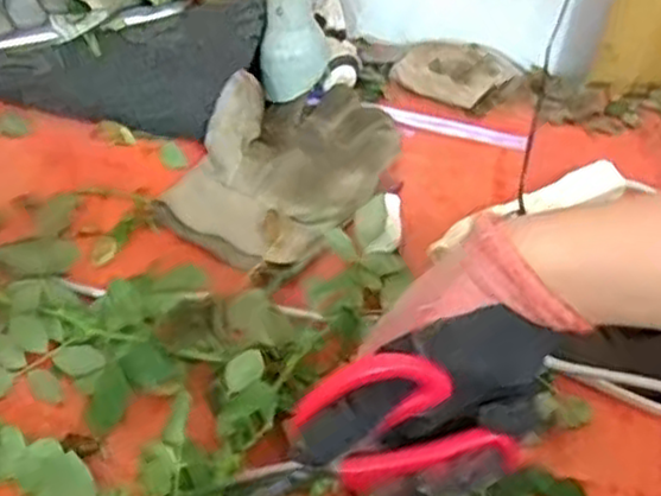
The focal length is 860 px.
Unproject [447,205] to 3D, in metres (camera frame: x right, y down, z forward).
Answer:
(0.103, -0.037, 0.762)

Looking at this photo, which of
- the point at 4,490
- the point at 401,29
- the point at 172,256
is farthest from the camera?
the point at 401,29

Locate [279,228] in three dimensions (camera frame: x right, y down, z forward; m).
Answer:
(-0.041, -0.016, 0.684)

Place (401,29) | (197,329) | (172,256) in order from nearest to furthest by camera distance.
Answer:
(197,329) < (172,256) < (401,29)

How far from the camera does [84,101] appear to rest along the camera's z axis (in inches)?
31.59

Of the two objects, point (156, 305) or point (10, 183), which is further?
point (10, 183)

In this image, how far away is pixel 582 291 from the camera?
1.167 feet

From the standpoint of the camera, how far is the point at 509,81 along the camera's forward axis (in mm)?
891

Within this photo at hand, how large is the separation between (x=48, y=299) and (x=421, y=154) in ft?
1.202

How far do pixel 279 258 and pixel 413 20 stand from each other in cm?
46.2

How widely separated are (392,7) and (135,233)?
47.3 cm

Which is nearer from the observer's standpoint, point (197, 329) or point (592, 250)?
point (592, 250)

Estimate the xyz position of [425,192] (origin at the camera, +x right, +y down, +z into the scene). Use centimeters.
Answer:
(8.4, -4.9, 77.0)

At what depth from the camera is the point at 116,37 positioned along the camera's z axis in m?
0.780

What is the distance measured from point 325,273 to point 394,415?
0.907 ft

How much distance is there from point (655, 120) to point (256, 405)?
580 millimetres

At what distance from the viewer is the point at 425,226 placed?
74.1cm

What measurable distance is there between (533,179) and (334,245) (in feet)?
0.823

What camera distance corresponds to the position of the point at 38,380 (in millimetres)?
594

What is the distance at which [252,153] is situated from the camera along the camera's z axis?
2.396 feet

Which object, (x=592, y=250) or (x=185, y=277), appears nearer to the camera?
(x=592, y=250)

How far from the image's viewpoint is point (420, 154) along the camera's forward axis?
800 mm

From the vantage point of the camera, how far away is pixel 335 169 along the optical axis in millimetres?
759
